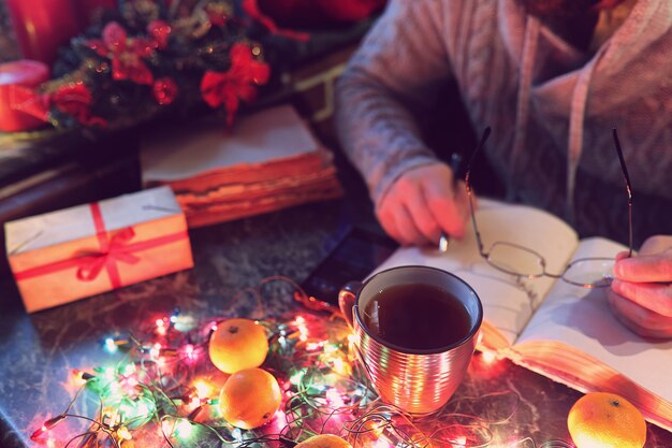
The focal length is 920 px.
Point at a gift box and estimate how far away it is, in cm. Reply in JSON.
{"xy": [97, 247], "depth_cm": 79.2}
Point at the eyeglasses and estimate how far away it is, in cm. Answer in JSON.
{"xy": [531, 258], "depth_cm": 80.8}
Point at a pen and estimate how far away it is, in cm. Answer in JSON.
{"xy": [455, 170], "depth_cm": 86.1}
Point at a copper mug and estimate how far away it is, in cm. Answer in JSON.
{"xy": [406, 364], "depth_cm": 63.9}
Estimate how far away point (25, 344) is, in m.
0.774
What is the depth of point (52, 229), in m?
0.793
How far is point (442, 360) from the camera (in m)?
0.637
